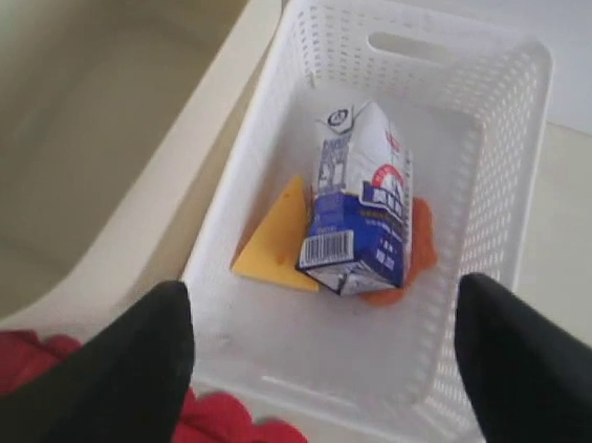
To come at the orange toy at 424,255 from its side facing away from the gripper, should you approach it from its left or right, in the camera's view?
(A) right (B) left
A
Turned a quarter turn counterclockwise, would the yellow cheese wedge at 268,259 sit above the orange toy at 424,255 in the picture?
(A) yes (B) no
B
